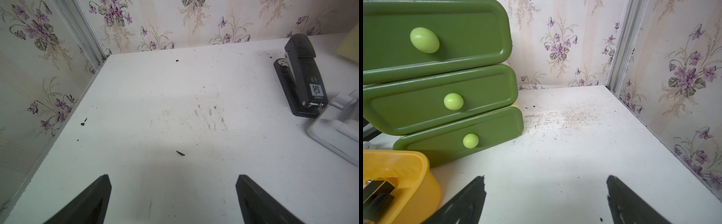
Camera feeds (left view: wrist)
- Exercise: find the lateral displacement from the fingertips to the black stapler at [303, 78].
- It's 19.8 centimetres right.
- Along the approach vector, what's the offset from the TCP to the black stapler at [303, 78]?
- Roughly 13.5 centimetres.
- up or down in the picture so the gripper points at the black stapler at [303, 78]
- Direction: up.
